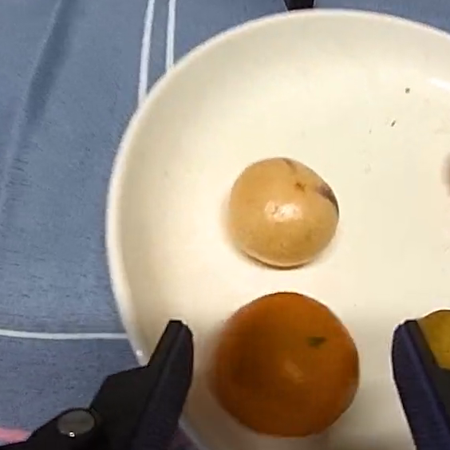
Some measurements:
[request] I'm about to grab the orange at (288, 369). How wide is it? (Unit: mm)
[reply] ~43mm
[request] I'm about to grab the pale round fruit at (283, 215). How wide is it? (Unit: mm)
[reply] ~40mm
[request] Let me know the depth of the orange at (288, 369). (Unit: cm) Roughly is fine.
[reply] ~13cm
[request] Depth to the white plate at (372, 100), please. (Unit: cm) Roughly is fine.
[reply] ~25cm
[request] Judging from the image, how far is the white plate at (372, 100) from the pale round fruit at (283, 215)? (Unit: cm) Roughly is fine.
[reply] ~11cm
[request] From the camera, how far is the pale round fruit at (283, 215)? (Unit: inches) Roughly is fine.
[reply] ~7in
